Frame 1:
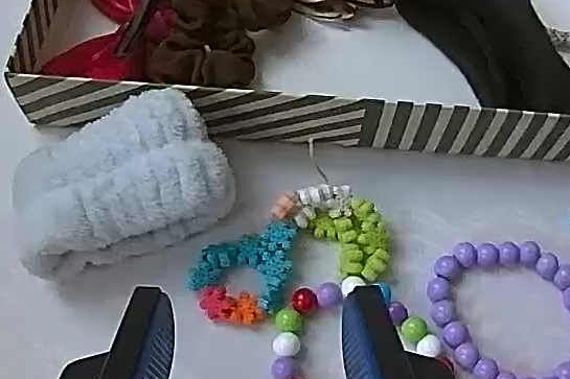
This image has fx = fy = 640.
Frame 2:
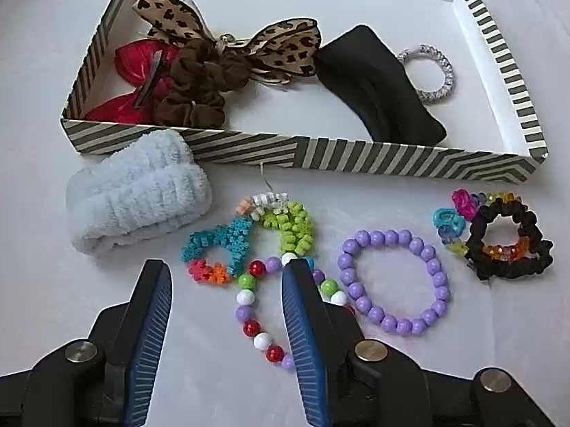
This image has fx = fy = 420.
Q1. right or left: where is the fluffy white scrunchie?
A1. left

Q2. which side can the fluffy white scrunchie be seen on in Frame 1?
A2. left

